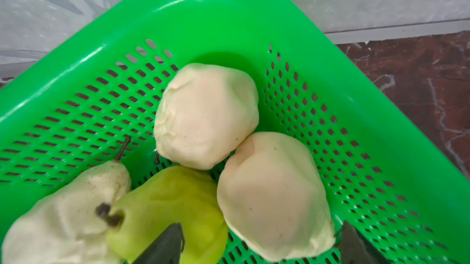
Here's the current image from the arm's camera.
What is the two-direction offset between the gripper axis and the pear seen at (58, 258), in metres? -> Go 0.119 m left and 0.034 m down.
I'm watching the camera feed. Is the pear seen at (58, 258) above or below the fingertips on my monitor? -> The pear seen at (58, 258) appears below the fingertips in the picture.
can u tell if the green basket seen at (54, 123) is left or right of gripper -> Left, as far as I can tell.
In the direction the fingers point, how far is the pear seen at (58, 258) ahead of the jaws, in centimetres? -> Approximately 0.8 cm.
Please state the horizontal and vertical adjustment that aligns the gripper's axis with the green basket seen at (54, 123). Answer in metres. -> You'd move 0.128 m left and 0.029 m up.
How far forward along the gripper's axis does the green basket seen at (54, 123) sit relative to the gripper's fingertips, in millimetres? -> Looks like 47 mm.
